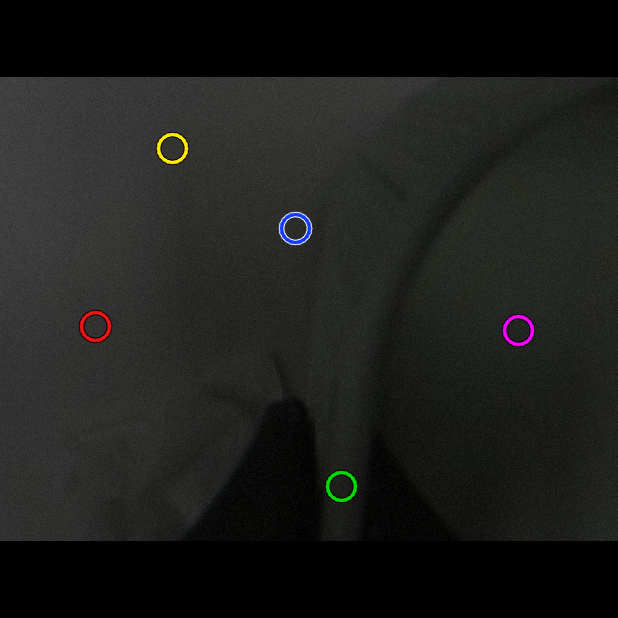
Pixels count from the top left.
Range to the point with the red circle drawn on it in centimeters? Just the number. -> 20.2
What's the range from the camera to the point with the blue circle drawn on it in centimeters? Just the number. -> 20.9
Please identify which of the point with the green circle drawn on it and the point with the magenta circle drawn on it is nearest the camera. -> point with the green circle drawn on it
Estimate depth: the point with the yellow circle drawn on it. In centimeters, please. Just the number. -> 19.8
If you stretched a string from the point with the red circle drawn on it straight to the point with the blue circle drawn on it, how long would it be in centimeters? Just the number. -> 6.0
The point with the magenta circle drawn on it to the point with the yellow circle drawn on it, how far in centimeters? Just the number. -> 10.0
